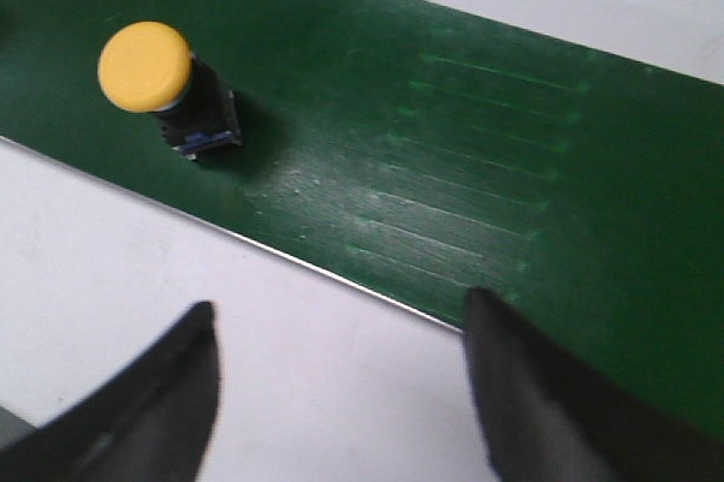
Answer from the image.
the yellow button height off gripper centerline, wrist view	Up by 1.3 inches
side shift to align with the yellow button	Left by 3.1 inches
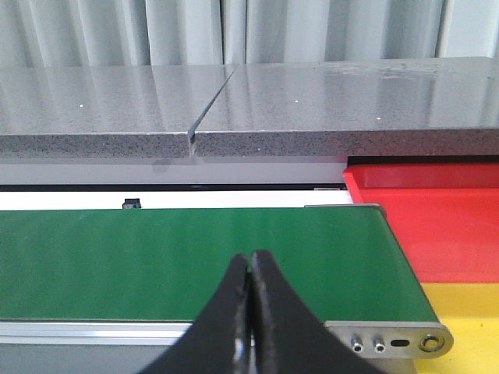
the yellow tray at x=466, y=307 height off gripper centerline, wrist view	Down by 5.9 inches
side shift to align with the yellow tray	Right by 7.3 inches
